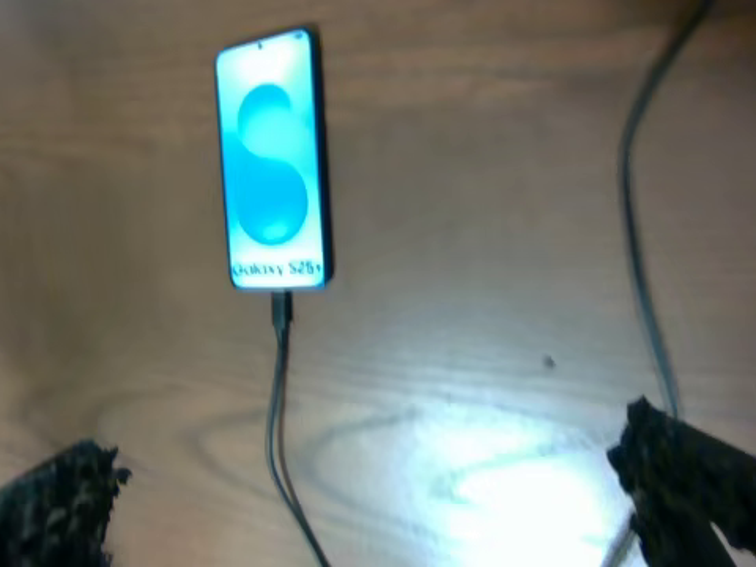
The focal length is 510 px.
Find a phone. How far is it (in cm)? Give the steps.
Position in the image: (274, 167)
Edge pixels: (266, 37), (281, 288)
Span in the image = sqrt((281 - 266)^2 + (288 - 37)^2) = 251 px
Actual span ≈ 15.8 cm
Depth = focal length * actual span / span in the image = 510 * 15.8 / 251 = 32.1 cm
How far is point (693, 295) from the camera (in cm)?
24.4
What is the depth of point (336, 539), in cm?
34.2
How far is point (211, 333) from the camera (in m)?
0.368
